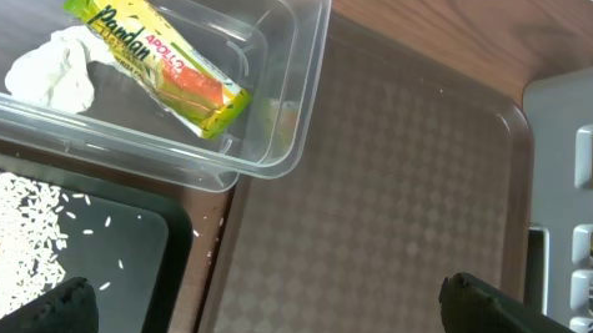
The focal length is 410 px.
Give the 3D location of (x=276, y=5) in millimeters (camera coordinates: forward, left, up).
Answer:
(277, 14, 112)

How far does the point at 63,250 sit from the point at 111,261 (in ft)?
0.105

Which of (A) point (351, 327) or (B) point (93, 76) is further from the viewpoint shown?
(A) point (351, 327)

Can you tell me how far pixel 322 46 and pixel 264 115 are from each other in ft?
0.227

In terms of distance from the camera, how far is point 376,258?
0.360 meters

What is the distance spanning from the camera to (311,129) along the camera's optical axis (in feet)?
1.145

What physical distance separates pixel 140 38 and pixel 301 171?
16.1 centimetres

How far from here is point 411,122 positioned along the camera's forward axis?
396 millimetres

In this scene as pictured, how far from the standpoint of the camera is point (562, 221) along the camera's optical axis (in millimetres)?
400

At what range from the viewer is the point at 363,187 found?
0.364m

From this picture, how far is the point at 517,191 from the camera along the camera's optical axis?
1.428 feet

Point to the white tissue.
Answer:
(53, 69)

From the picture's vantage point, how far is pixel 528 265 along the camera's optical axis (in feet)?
1.362

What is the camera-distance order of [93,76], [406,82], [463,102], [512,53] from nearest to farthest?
[93,76], [406,82], [463,102], [512,53]

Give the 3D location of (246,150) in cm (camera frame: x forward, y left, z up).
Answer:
(30.5, 3.8, 1.2)

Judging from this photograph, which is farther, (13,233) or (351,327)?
(351,327)

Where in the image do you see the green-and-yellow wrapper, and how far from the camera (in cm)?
(157, 54), 28.0 cm

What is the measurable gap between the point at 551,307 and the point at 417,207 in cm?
15.2

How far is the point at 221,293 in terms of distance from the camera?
11.76 inches
